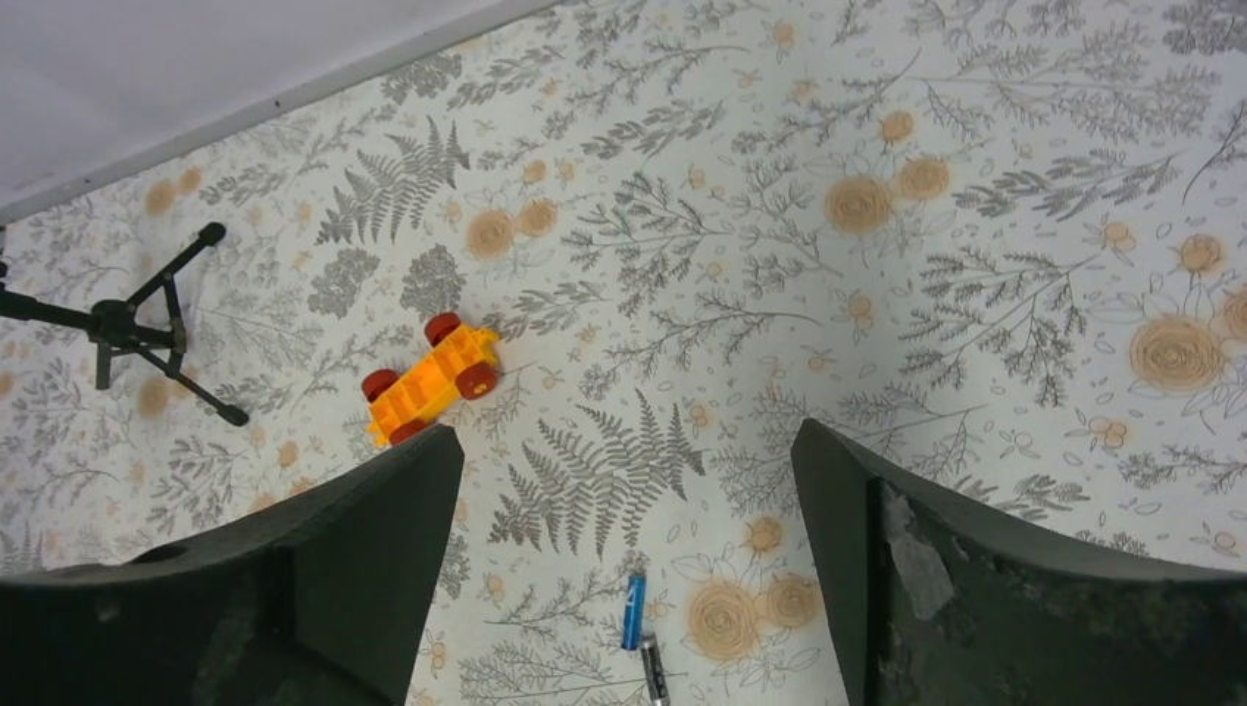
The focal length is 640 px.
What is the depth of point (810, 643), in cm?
35.5
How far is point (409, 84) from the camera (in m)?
0.54
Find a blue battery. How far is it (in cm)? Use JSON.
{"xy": [634, 609], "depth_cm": 38.3}
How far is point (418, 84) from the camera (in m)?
0.54
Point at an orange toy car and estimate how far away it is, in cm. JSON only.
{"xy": [456, 374], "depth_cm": 44.1}
